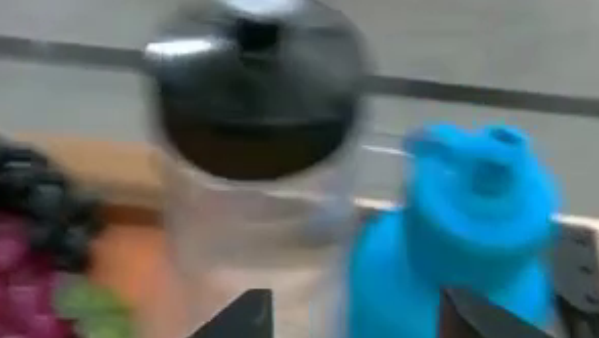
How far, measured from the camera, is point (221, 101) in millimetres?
185

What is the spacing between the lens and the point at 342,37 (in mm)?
202

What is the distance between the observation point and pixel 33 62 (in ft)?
6.00

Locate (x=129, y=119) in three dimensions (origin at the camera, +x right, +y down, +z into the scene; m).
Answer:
(-0.429, -0.123, 1.697)

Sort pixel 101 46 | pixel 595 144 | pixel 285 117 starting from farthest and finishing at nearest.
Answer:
pixel 101 46 → pixel 595 144 → pixel 285 117

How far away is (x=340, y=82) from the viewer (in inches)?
7.57

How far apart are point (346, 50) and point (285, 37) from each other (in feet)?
0.06

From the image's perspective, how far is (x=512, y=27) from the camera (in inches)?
78.36

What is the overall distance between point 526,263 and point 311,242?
0.07 m

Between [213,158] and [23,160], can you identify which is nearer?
[213,158]

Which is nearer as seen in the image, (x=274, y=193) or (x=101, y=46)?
(x=274, y=193)

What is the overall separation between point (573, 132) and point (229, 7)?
168.5 centimetres

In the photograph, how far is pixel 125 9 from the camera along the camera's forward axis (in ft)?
6.56

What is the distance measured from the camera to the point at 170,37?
0.20m

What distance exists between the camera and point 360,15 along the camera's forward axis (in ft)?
6.60

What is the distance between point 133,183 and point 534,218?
254mm

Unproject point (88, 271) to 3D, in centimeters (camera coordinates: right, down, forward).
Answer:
(-12.3, 6.0, 38.6)

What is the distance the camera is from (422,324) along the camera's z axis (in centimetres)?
22.2

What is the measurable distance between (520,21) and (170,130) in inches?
78.32

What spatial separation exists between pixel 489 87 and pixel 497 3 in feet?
1.28

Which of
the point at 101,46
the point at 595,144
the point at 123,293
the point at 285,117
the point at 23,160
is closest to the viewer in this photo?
the point at 285,117

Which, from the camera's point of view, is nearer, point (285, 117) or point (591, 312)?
point (285, 117)

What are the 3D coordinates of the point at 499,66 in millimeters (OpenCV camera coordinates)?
(559, -284, 1869)
